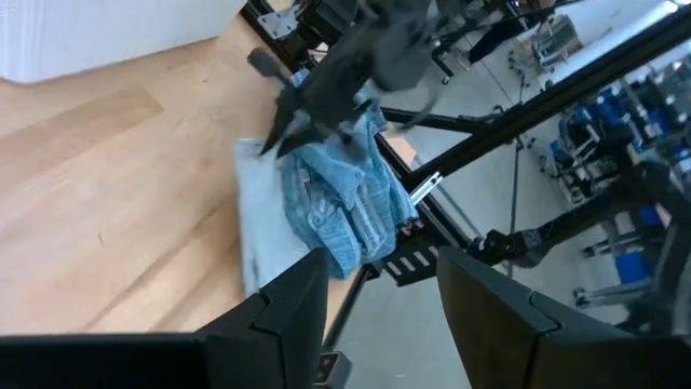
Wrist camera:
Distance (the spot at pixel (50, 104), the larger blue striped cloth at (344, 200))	372mm
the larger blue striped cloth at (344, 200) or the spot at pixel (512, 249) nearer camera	The larger blue striped cloth at (344, 200)
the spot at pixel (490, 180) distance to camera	3797mm
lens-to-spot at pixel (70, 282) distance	325mm
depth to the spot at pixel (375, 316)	1839mm
